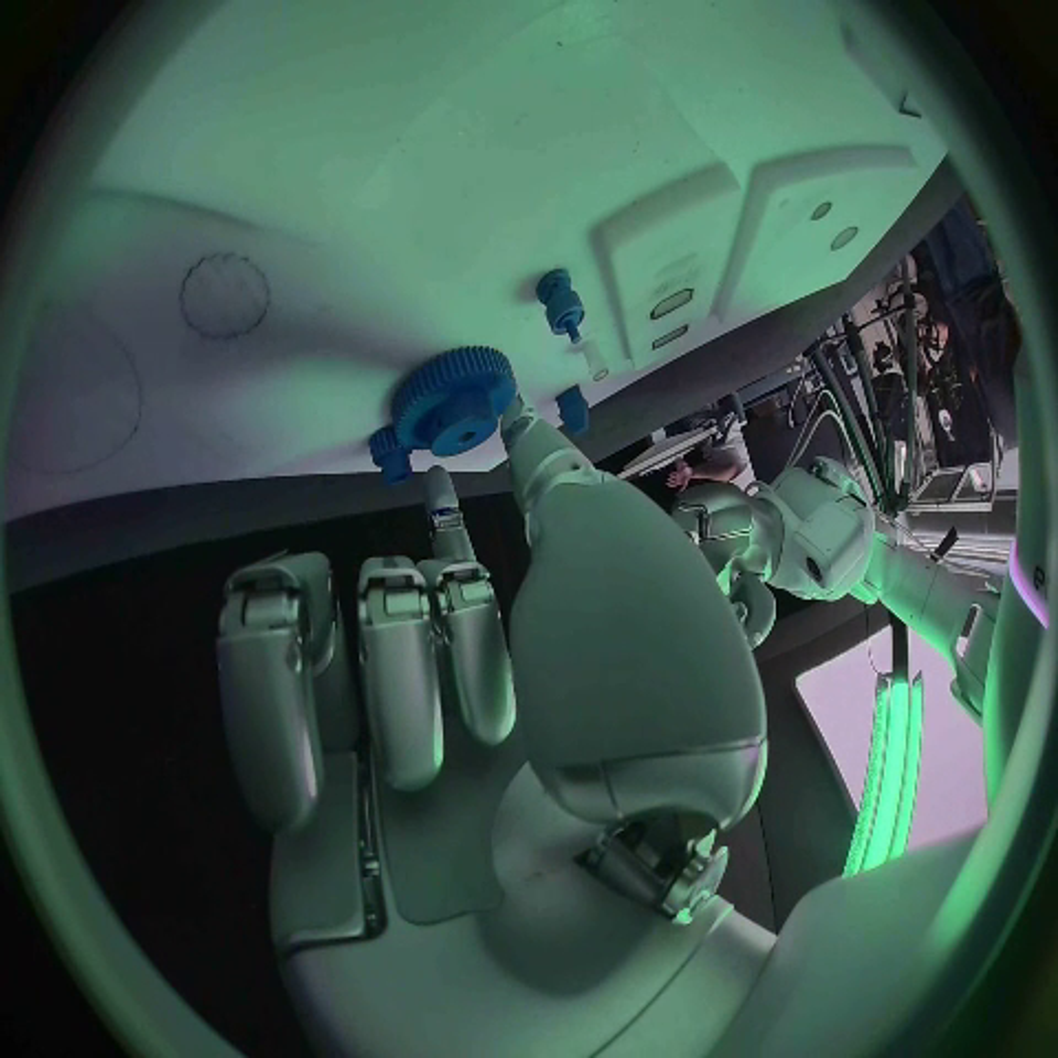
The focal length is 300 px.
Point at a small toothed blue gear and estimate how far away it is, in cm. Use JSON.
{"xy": [457, 397], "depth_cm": 12.0}
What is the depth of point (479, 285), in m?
0.09
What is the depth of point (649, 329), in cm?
13.7
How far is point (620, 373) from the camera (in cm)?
20.4
